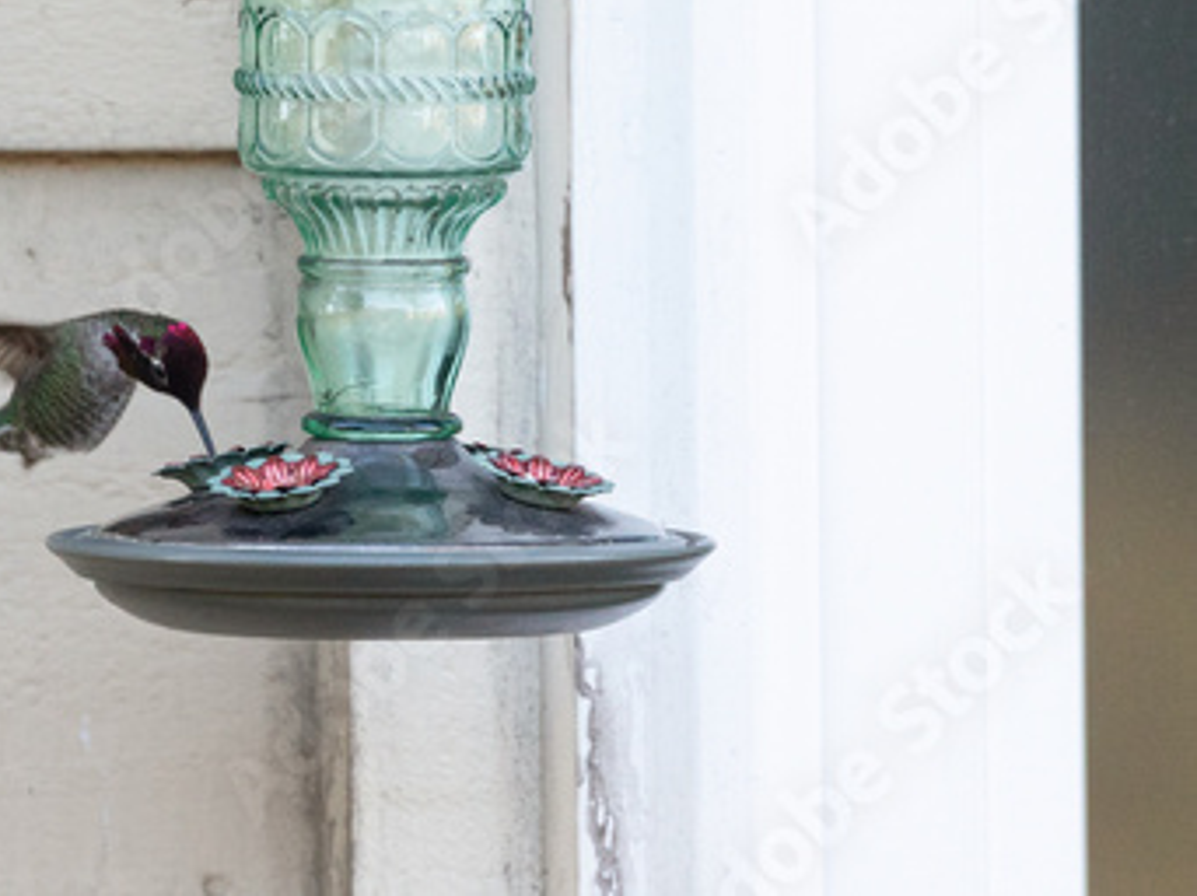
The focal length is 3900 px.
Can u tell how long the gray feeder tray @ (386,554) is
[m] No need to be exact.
It comes to about 0.15 m.
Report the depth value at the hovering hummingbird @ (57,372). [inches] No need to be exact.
I'd say 46 in.
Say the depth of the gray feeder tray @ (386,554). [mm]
Approximately 905 mm.
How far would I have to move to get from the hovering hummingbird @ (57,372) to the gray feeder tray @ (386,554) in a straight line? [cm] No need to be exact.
27 cm
